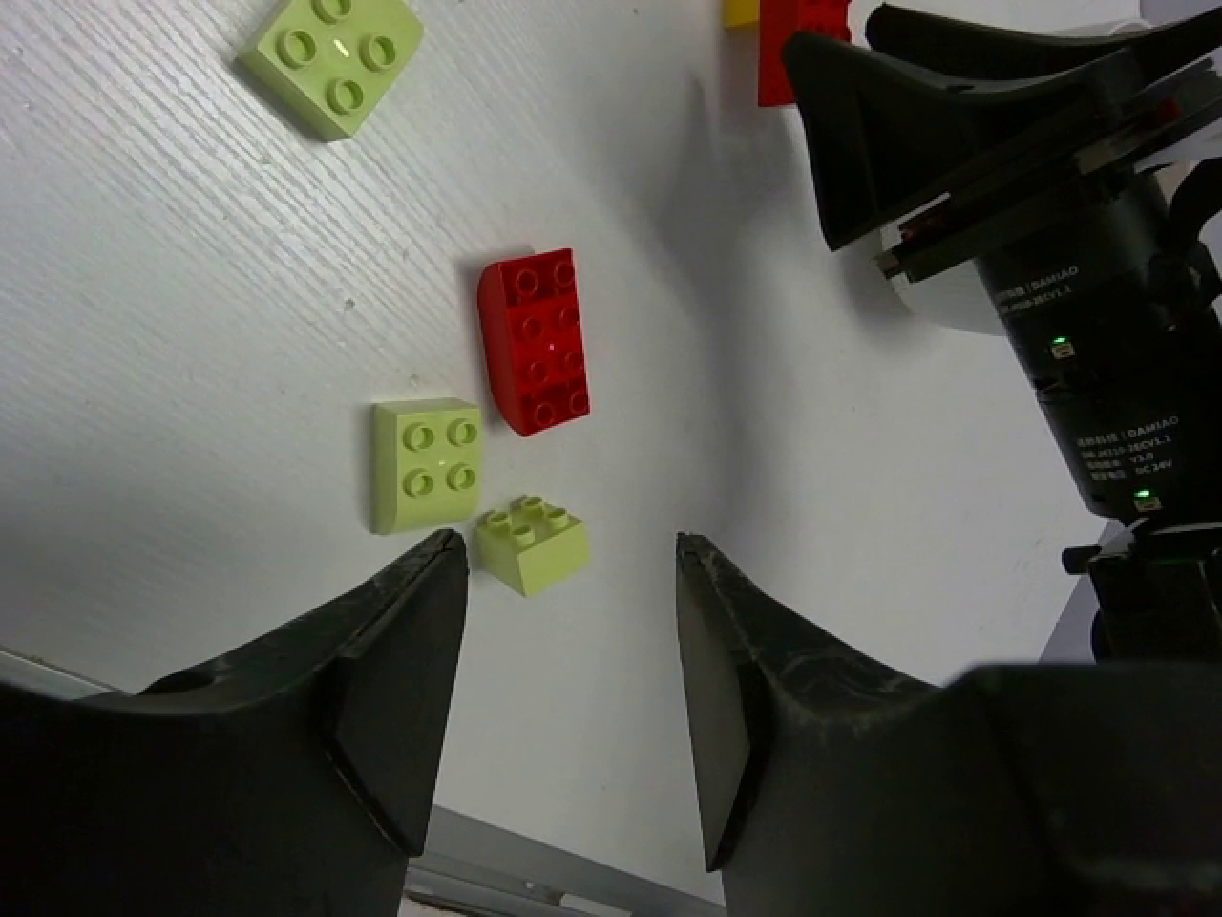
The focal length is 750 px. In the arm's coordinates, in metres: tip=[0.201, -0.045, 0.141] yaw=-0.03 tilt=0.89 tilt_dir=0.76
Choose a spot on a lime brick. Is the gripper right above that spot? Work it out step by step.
Lime brick: at (531, 545)
Spot straight below the gripper: (318, 427)
Error right in the picture ≈ 0.062 m
Error up in the picture ≈ -0.048 m
Picture right, in the arm's axes = (cos(yaw), sin(yaw)) = (cos(-0.03), sin(-0.03)) = (1.000, -0.030)
Picture up, in the arm's axes = (-sin(yaw), cos(yaw)) = (0.030, 1.000)
Move = error right · picture right + error up · picture up = 0.062 · (1.000, -0.030) + (-0.048) · (0.030, 1.000) = (0.061, -0.050) m
Goal = tip + move = (0.201, -0.045) + (0.061, -0.050) = (0.262, -0.095) m
Length of the move = √(0.061² + (-0.050)²) = 0.079 m
Lined up (within 0.02 m)? 0.079 ≥ 0.02, so no
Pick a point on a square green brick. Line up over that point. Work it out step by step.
Square green brick: at (329, 56)
Spot straight below the gripper: (318, 427)
Error right in the picture ≈ 0.005 m
Error up in the picture ≈ 0.107 m
Picture right, in the arm's axes = (cos(yaw), sin(yaw)) = (cos(-0.03), sin(-0.03)) = (1.000, -0.030)
Picture up, in the arm's axes = (-sin(yaw), cos(yaw)) = (0.030, 1.000)
Move = error right · picture right + error up · picture up = 0.005 · (1.000, -0.030) + 0.107 · (0.030, 1.000) = (0.008, 0.107) m
Goal = tip + move = (0.201, -0.045) + (0.008, 0.107) = (0.209, 0.062) m
Length of the move = √(0.008² + 0.107²) = 0.107 m
Lined up already (within 0.02 m)? 0.107 ≥ 0.02, so no
